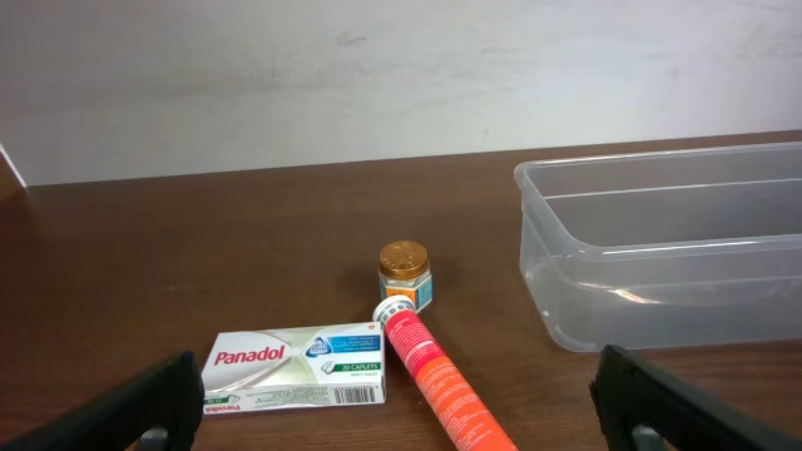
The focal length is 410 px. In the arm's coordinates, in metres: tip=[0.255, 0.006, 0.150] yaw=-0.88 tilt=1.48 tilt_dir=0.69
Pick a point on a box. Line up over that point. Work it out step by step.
Box: at (305, 367)
Spot straight below the gripper: below the image
Error right in the image ≈ -0.070 m
Error up in the image ≈ 0.115 m
Image right, in the arm's axes = (cos(yaw), sin(yaw)) = (cos(-0.88), sin(-0.88)) = (0.637, -0.771)
Image up, in the arm's axes = (-sin(yaw), cos(yaw)) = (0.771, 0.637)
Move = error right × image right + error up × image up = -0.070 × (0.637, -0.771) + 0.115 × (0.771, 0.637) = (0.044, 0.127) m
Target = tip + move = (0.255, 0.006) + (0.044, 0.127) = (0.299, 0.133) m
Length of the move = √(0.044² + 0.127²) = 0.134 m
Already lined up (within 0.02 m)? 0.134 ≥ 0.02, so no
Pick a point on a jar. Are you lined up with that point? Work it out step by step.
Jar: at (405, 274)
Spot straight below the gripper: below the image
Error right in the image ≈ -0.002 m
Error up in the image ≈ 0.187 m
Image right, in the arm's axes = (cos(yaw), sin(yaw)) = (cos(-0.88), sin(-0.88)) = (0.637, -0.771)
Image up, in the arm's axes = (-sin(yaw), cos(yaw)) = (0.771, 0.637)
Move = error right × image right + error up × image up = -0.002 × (0.637, -0.771) + 0.187 × (0.771, 0.637) = (0.143, 0.121) m
Target = tip + move = (0.255, 0.006) + (0.143, 0.121) = (0.398, 0.127) m
Length of the move = √(0.143² + 0.121²) = 0.187 m
Lined up (within 0.02 m)? 0.187 ≥ 0.02, so no
